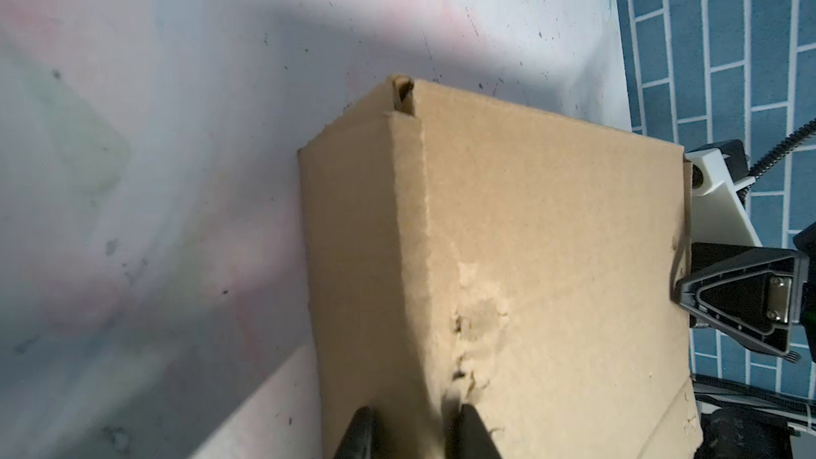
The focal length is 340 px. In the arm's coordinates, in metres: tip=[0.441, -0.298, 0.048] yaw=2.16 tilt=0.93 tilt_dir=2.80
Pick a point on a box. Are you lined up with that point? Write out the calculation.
Box: pixel (545, 232)
Where the gripper would land if lowered vertically: (340, 388)
Offset right in the image ≈ 0.057 m
Offset up in the image ≈ 0.049 m
Image right, in the arm's axes = (cos(yaw), sin(yaw)) = (cos(2.16), sin(2.16)) = (-0.556, 0.831)
Image up, in the arm's axes = (-sin(yaw), cos(yaw)) = (-0.831, -0.556)
Move = offset right × image right + offset up × image up = 0.057 × (-0.556, 0.831) + 0.049 × (-0.831, -0.556) = (-0.072, 0.020) m
Target = tip + move = (0.441, -0.298) + (-0.072, 0.020) = (0.369, -0.278) m
Length of the move = √((-0.072)² + 0.020²) = 0.075 m
Lined up (within 0.02 m)? 0.075 ≥ 0.02, so no
